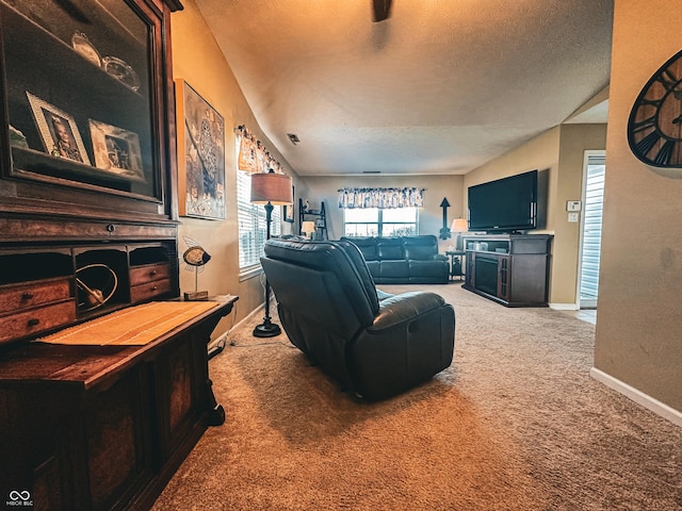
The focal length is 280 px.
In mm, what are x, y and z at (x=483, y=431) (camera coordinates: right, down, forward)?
(672, 833, 1339)

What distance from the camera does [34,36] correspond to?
2.63 ft

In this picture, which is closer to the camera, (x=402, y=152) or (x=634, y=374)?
(x=634, y=374)

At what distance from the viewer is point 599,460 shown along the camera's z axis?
1.16m

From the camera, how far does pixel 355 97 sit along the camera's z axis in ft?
9.95

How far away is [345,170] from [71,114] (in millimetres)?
5507

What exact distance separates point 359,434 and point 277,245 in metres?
1.12

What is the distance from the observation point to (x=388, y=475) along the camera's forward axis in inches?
43.0

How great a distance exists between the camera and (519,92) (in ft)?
9.61

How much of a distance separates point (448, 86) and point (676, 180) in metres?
2.05

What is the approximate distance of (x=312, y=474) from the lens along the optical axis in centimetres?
110

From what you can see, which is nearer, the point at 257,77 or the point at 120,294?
the point at 120,294

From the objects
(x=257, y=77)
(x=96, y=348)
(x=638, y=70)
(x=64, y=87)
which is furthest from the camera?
(x=257, y=77)

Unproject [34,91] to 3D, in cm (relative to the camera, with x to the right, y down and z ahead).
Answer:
(-86, -46, 80)

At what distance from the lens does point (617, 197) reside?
1.70 meters

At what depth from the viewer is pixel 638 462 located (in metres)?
1.15

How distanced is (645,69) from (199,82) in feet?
9.00

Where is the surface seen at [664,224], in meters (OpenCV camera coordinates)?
(1.66, -0.16, 1.45)

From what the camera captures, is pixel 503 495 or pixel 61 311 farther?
pixel 503 495

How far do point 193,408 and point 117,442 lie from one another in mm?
460

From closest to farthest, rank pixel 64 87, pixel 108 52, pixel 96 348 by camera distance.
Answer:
pixel 96 348, pixel 64 87, pixel 108 52

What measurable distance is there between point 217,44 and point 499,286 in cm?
418

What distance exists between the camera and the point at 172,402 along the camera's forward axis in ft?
3.65
